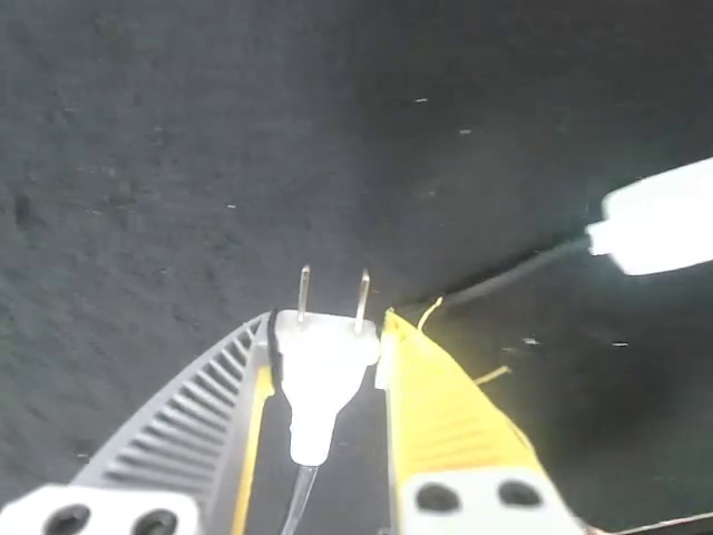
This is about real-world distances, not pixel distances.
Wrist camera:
The segment joining the spot at pixel <606, 397> and the spot at pixel <613, 431> has a length of 0.8 in.
Measured from the camera, the spot at pixel <445, 18> is 6.0 in away.
A string stretched from the spot at pixel <687, 370> to the spot at pixel <436, 168> would measure 5.8 in.
Between the spot at pixel <687, 370> and the spot at pixel <436, 168>, the one lying at greater depth is the spot at pixel <687, 370>.
Of the spot at pixel <606, 397> and the spot at pixel <48, 258>, the more distant from the viewpoint is the spot at pixel <606, 397>.
Relative to the camera, the spot at pixel <44, 429> sits at a depth of 8.5 in.
The camera is separated from the spot at pixel <613, 431> by 9.1 in.
The estimated distance from the spot at pixel <48, 258> to the spot at pixel <445, 18> is 6.2 in.
